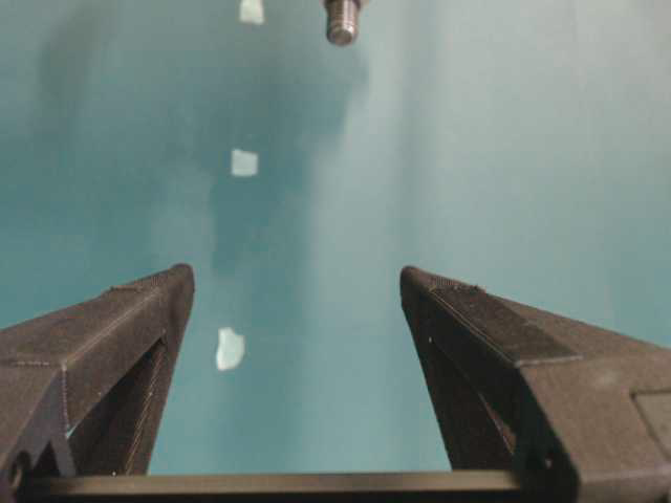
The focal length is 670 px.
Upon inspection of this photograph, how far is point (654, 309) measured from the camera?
11.92 inches

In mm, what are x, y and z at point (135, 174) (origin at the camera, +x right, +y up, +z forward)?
(-81, 31, 287)

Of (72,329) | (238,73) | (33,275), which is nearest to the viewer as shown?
(72,329)

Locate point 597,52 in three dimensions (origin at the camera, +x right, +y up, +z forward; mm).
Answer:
(145, 103, 352)

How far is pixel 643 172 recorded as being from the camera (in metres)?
0.329

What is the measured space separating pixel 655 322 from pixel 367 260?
0.135 metres

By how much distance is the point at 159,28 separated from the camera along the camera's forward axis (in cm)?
31.6

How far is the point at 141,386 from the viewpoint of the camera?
4.81 inches

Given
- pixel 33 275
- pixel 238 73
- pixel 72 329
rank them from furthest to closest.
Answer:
pixel 238 73 > pixel 33 275 > pixel 72 329

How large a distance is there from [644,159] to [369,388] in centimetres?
18.4

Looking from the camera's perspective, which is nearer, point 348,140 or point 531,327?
point 531,327

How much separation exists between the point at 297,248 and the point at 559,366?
21.0cm

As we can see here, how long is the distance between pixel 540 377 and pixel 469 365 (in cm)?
2.3

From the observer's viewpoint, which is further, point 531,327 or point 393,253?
point 393,253

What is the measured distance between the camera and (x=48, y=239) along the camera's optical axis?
0.893ft

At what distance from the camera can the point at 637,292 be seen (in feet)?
0.998

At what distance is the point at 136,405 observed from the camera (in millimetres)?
120

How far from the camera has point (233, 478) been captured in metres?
0.069

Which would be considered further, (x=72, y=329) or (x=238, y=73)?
(x=238, y=73)

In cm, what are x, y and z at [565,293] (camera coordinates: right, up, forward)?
(10.9, -2.1, 29.8)

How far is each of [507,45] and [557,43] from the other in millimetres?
28

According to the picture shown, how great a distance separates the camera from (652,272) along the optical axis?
1.015 feet

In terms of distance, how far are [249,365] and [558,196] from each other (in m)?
0.166
